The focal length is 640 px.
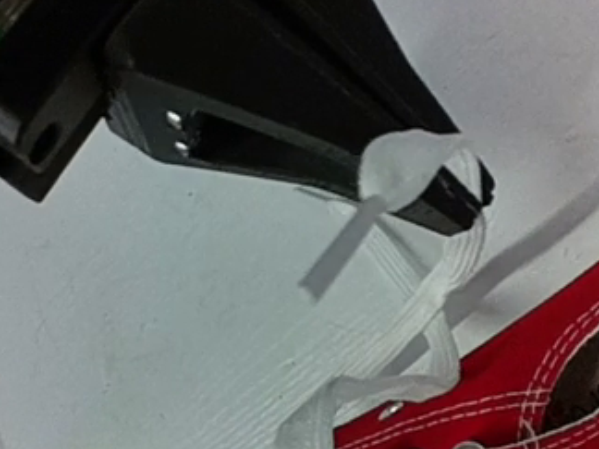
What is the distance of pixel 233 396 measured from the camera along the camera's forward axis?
0.250 meters

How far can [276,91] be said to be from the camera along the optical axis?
0.108 meters

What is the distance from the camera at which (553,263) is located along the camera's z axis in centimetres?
20.0

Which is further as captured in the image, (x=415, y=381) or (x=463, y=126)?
(x=463, y=126)

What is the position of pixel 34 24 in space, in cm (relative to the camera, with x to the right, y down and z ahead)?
(-4.4, -3.4, 9.6)

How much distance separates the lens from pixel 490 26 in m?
0.239

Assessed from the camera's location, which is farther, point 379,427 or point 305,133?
point 379,427

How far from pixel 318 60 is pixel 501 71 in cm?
14.3

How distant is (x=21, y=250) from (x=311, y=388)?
0.216 metres

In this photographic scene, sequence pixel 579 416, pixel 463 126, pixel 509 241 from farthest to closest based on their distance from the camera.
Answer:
1. pixel 463 126
2. pixel 509 241
3. pixel 579 416

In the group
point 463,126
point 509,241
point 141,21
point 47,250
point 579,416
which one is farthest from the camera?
point 47,250

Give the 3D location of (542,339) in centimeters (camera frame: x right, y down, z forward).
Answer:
(5.7, 2.6, 14.0)

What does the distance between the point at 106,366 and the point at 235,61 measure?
22.5cm

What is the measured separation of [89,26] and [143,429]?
21.4cm

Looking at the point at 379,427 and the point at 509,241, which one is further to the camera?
the point at 509,241

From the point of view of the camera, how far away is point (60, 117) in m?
0.103

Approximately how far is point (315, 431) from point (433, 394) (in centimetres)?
6.9

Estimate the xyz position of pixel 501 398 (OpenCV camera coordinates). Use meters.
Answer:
(0.048, 0.040, 0.140)

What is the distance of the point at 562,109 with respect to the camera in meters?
0.214

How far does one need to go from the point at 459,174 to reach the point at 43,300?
0.275 meters

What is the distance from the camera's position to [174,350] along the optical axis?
0.893 ft

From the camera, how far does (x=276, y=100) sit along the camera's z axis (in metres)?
0.108

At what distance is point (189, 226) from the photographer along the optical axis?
0.288 metres
